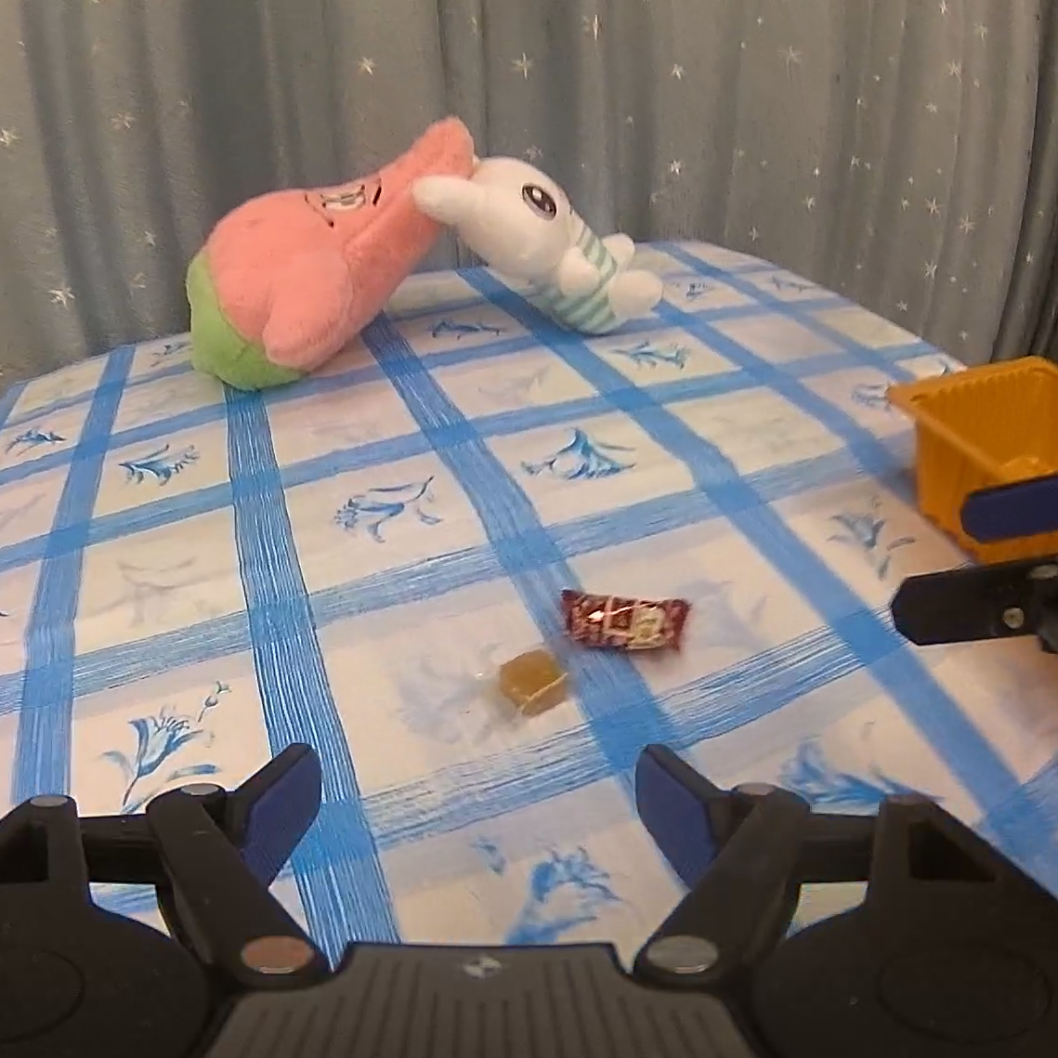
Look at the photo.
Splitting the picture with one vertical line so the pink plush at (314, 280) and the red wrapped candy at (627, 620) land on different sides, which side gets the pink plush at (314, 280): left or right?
left
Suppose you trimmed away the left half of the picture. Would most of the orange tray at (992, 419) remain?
yes
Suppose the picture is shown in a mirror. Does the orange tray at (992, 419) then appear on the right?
no
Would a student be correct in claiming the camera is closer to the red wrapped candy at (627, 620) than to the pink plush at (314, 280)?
yes
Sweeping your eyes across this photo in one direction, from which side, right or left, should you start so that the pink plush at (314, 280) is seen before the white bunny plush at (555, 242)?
left
